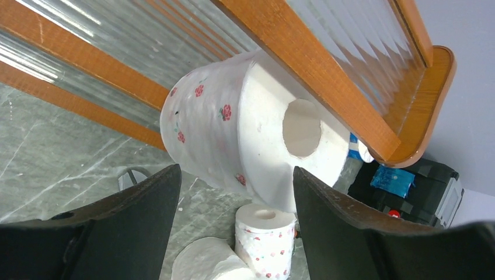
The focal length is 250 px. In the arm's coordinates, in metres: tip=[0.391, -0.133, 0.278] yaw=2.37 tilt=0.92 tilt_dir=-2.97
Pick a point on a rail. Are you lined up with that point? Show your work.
Rail: pixel (327, 76)
Spot straight below the gripper: (236, 171)
Error right in the image ≈ 0.035 m
Error up in the image ≈ 0.055 m
Image right, in the arm's axes = (cos(yaw), sin(yaw)) = (cos(2.37), sin(2.37)) = (-0.717, 0.697)
Image up, in the arm's axes = (-sin(yaw), cos(yaw)) = (-0.697, -0.717)
Move = error right × image right + error up × image up = 0.035 × (-0.717, 0.697) + 0.055 × (-0.697, -0.717) = (-0.063, -0.015) m
Target = tip + move = (0.391, -0.133) + (-0.063, -0.015) = (0.328, -0.148) m
Distance to move = √((-0.063)² + (-0.015)²) = 0.065 m
Lined up (within 0.02 m)? 0.065 ≥ 0.02, so no
